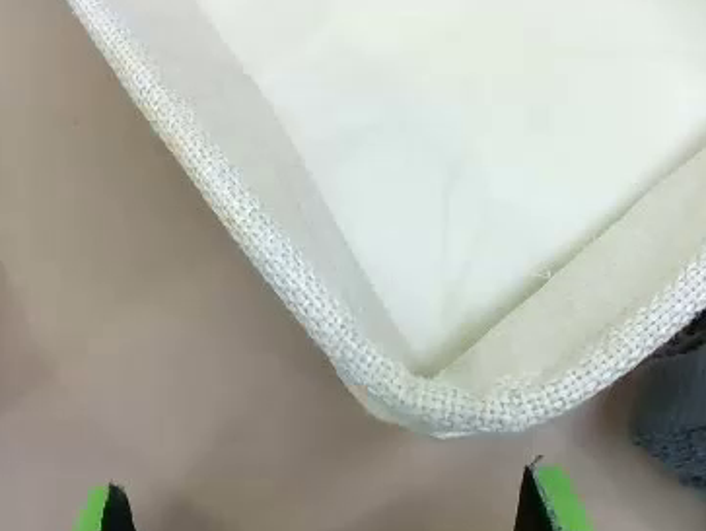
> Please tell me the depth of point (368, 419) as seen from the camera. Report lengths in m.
About 0.239 m
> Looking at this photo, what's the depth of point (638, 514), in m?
About 0.226 m
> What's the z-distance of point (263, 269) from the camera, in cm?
About 11.5 cm
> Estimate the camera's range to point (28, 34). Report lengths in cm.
About 27.6 cm
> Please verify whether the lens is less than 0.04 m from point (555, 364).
Nope
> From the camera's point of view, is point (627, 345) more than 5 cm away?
Yep
